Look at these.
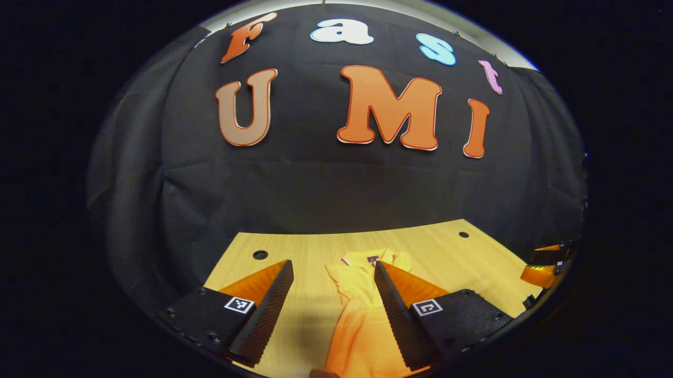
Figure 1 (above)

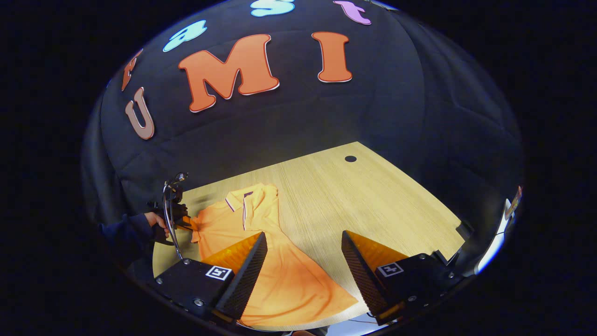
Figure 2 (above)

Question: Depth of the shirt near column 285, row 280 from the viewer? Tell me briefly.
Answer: Maybe 24.9 cm.

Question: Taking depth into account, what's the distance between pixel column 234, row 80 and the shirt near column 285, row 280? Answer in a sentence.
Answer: It comes to 68.7 cm.

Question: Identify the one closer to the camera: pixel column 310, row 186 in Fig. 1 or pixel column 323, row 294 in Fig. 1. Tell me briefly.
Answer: Looks like pixel column 323, row 294 in Fig. 1.

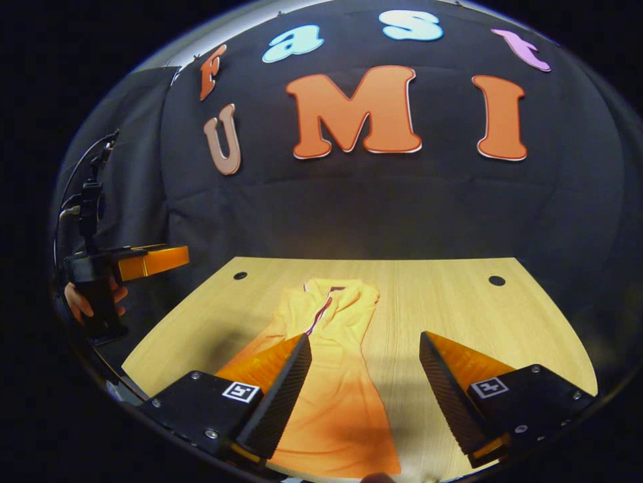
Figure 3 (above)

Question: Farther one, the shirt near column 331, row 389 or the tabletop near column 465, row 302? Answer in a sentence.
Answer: That's the tabletop.

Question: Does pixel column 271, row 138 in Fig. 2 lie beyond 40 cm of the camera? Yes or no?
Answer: yes

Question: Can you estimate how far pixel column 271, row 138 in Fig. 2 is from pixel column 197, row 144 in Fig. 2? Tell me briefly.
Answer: Best guess: 33.2 cm.

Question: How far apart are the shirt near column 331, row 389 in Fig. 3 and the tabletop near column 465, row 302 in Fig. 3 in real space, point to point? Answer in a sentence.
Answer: It comes to 37.0 cm.

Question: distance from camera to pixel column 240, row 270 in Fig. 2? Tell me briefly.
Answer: About 7.4 cm.

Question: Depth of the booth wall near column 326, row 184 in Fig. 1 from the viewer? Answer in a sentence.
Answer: The camera is 56.7 cm from the booth wall near column 326, row 184 in Fig. 1.

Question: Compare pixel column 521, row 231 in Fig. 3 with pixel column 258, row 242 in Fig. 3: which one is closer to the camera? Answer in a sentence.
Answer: It looks like pixel column 521, row 231 in Fig. 3 is nearer.

